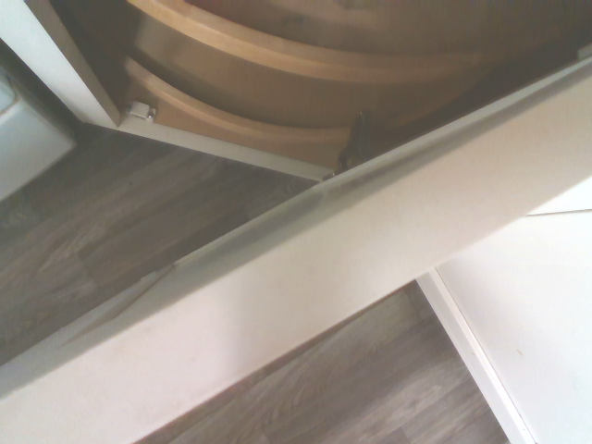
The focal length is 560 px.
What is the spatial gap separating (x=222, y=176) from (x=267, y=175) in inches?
2.95

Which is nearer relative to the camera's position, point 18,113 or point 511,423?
point 18,113

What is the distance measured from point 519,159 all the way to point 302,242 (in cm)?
5.0

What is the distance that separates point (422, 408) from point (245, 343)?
0.933m

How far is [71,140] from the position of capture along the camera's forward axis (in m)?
0.818

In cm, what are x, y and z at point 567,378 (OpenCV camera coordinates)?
(30.8, 18.5, 64.5)

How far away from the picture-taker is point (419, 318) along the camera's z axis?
969mm

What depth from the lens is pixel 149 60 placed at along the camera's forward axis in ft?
2.590

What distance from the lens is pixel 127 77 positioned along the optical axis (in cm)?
80.6

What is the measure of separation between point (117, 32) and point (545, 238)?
0.589 m

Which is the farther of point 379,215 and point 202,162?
point 202,162

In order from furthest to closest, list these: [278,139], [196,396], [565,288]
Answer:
[278,139]
[565,288]
[196,396]

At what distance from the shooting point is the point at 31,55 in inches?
21.19

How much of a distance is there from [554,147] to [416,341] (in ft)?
2.913

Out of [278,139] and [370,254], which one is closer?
[370,254]

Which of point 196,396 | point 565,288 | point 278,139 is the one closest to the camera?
point 196,396

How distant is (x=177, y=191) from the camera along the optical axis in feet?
3.000

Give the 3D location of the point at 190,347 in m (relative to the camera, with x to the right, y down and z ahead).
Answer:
(-0.021, 0.026, 0.110)

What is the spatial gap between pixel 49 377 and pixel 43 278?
85.2 centimetres

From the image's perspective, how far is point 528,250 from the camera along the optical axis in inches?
22.11

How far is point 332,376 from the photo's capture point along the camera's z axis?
0.944m

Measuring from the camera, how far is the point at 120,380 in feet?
0.356

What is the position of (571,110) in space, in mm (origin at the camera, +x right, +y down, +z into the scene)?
(60, -23, 124)
